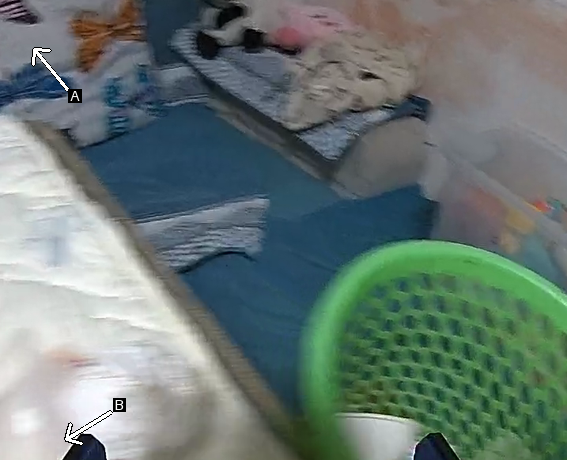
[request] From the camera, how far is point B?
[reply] 7.4 inches.
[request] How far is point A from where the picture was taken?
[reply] 35.2 inches.
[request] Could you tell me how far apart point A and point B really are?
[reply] 37.8 inches.
